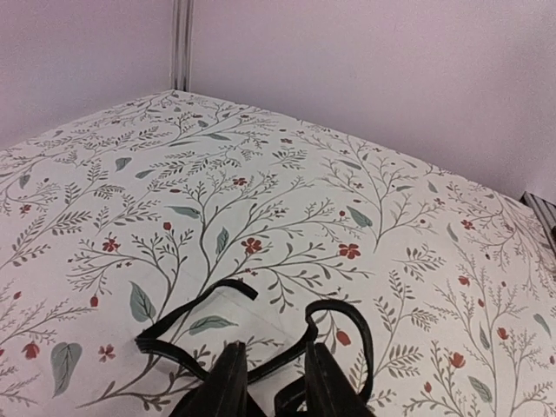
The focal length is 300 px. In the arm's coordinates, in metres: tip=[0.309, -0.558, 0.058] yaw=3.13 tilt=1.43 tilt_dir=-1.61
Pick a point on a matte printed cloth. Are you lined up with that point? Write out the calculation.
Matte printed cloth: pixel (168, 193)
Where the gripper would land if it went straight down: (261, 401)
Gap right in the image ≈ -0.091 m
Gap up in the image ≈ 0.170 m
Image right, in the arm's axes = (cos(yaw), sin(yaw)) = (cos(3.13), sin(3.13)) = (-1.000, 0.012)
Image up, in the arm's axes = (-sin(yaw), cos(yaw)) = (-0.012, -1.000)
Move = gap right * image right + gap up * image up = -0.091 * (-1.000, 0.012) + 0.170 * (-0.012, -1.000) = (0.089, -0.171) m
New position = tip + move = (0.309, -0.558) + (0.089, -0.171) = (0.398, -0.729) m
Distance to move = sqrt(0.089^2 + (-0.171)^2) = 0.193 m
Lined up (within 0.02 m)? 0.193 >= 0.02, so no
